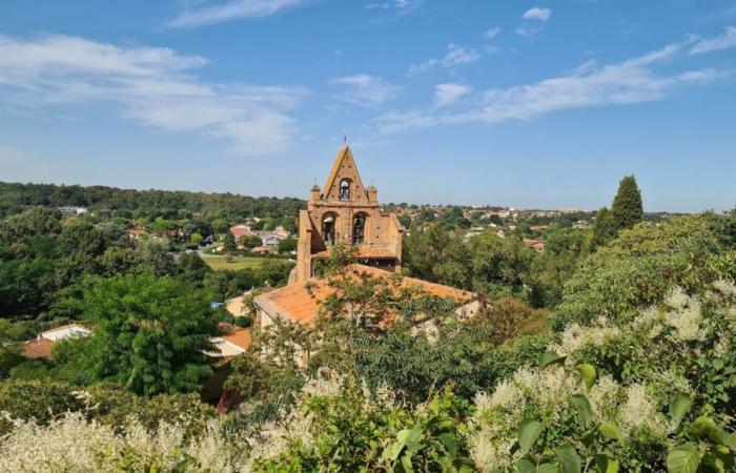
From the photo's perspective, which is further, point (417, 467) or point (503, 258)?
point (503, 258)

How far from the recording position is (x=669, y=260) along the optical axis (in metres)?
12.1

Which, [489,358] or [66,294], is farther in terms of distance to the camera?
[66,294]

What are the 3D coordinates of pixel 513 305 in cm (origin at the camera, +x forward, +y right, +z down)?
(1656, 511, 242)

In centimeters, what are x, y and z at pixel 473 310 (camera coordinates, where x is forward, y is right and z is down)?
(1399, 313, 220)

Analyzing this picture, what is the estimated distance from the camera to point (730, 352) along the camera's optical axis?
5758mm

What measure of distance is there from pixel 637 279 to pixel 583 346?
432 centimetres

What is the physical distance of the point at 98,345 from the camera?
46.8 ft

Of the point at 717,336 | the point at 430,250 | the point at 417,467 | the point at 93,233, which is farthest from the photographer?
the point at 93,233

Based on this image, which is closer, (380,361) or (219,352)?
(380,361)

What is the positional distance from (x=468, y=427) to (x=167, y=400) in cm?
749

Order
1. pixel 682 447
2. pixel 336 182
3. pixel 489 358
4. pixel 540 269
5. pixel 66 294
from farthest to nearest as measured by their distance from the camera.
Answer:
1. pixel 66 294
2. pixel 540 269
3. pixel 336 182
4. pixel 489 358
5. pixel 682 447

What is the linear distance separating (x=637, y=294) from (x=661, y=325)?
305 centimetres

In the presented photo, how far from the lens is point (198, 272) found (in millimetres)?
53094

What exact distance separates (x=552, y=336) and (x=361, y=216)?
11244 millimetres

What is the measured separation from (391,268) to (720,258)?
484 inches

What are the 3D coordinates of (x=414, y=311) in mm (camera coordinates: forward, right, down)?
(10828, 1073, 1724)

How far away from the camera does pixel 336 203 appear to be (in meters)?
19.7

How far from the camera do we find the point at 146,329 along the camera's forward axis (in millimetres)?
13992

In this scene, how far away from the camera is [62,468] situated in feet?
10.8

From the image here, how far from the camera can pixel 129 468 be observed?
132 inches

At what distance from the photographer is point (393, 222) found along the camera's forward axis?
20297 millimetres

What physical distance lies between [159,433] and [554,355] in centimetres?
413
